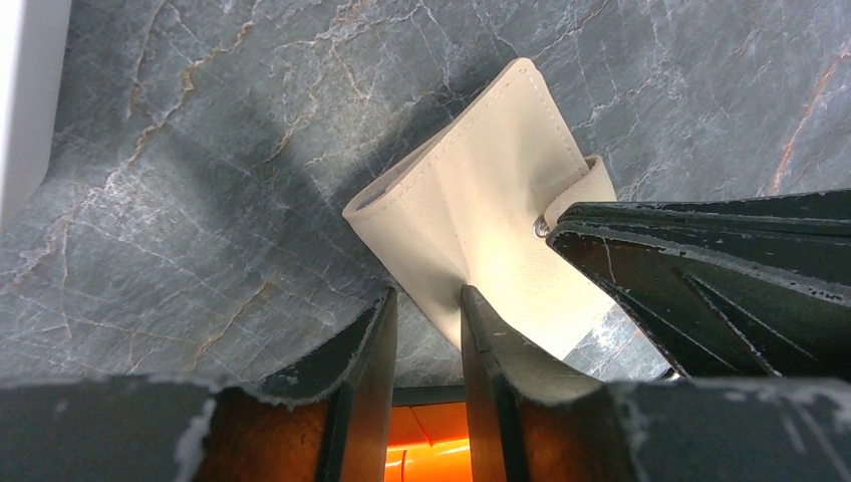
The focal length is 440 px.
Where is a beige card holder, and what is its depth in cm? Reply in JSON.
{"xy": [445, 215], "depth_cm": 13.0}
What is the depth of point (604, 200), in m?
0.15
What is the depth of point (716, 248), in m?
0.10
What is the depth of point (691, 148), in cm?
19.1
